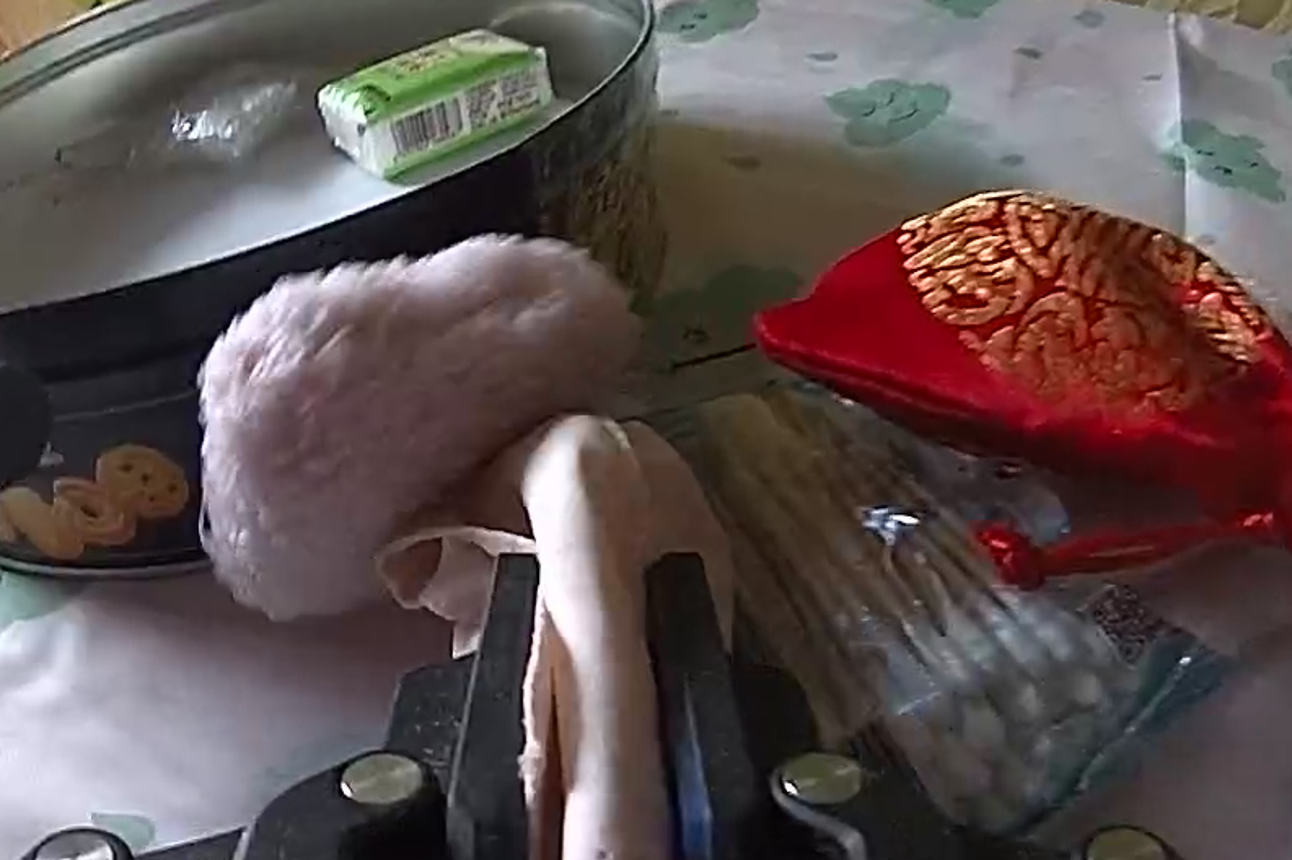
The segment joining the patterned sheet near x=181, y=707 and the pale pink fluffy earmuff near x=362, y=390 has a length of 8.1 cm.
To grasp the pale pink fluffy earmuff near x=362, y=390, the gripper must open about 4.1 cm.
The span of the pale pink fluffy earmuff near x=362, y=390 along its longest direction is 7.6 cm.
